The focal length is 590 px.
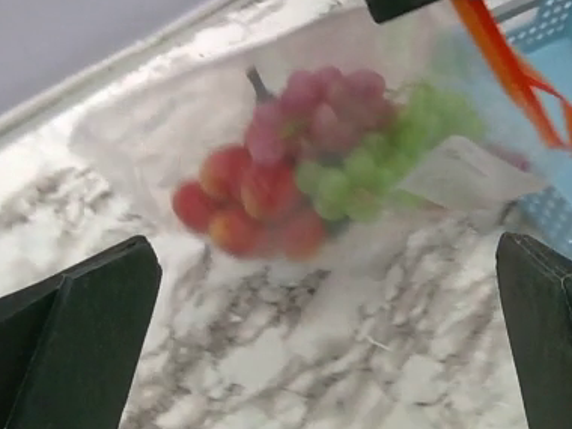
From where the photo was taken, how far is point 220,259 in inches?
21.31

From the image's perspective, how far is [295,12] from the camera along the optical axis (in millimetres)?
691

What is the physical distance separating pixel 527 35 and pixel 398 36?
439 millimetres

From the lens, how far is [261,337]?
1.655 feet

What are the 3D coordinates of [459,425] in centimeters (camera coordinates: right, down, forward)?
(13.5, 16.3, 45.5)

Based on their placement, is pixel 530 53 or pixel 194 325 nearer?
pixel 194 325

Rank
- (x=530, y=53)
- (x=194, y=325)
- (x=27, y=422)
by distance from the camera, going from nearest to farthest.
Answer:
(x=27, y=422) < (x=194, y=325) < (x=530, y=53)

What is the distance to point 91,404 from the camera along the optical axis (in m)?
0.117

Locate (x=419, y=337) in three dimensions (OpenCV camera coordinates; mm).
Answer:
(111, 103, 490)

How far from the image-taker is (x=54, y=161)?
2.013 ft

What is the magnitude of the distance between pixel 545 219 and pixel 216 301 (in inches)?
11.70

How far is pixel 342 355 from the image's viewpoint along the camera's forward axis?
0.490 m

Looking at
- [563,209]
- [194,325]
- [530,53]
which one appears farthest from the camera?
[530,53]

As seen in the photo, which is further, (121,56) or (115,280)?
(121,56)

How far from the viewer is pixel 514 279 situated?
5.28 inches

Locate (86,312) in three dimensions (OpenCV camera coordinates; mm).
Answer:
(-36, 18, 114)

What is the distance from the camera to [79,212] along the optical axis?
0.581m

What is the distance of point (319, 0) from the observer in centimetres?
69.8

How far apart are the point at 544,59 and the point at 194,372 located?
48.3 centimetres

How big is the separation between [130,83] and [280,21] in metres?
0.185

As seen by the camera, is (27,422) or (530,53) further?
(530,53)

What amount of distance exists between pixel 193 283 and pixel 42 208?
171 mm
